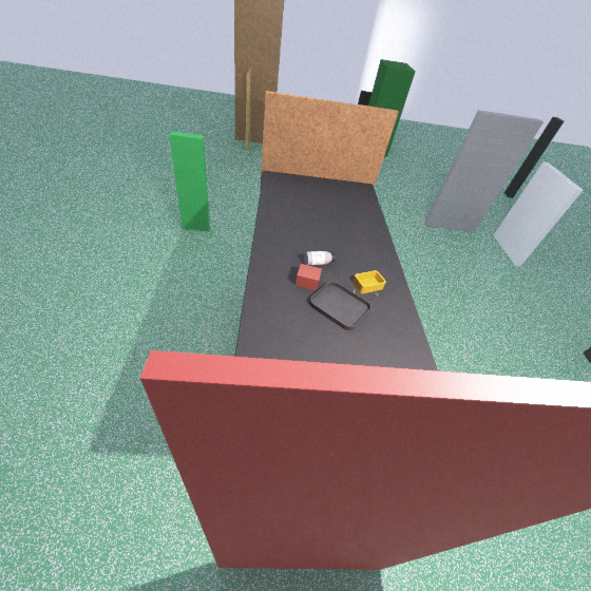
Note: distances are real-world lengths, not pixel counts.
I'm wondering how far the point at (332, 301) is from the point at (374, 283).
Roughly 0.17m.
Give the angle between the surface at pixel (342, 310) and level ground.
Roughly 0°.
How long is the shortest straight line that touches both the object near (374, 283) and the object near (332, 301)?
Roughly 0.03m.
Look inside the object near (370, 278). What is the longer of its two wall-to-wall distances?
Roughly 0.08m.
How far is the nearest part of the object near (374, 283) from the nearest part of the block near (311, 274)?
Roughly 0.11m.
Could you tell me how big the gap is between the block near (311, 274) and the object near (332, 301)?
Roughly 0.01m.
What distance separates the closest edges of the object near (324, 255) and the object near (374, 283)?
Roughly 0.09m.
